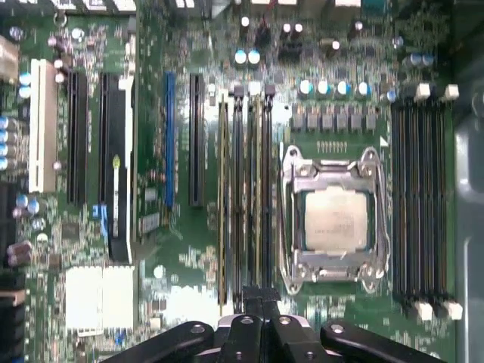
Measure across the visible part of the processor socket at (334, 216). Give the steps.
Physical span ≈ 8.3 cm
Edge pixels: (334, 160), (334, 280)
Apparent span = 280 - 160 = 120 px
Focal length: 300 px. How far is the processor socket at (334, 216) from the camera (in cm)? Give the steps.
Depth = focal length * physical span / apparent span = 300 * 8.3 / 120 = 20.8 cm
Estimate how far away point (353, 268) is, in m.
0.21
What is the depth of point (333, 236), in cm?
20.4
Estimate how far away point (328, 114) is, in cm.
21.0
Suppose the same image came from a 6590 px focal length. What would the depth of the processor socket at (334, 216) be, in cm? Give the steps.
Depth = focal length * physical span / apparent span = 6590 * 8.3 / 120 = 455.8 cm
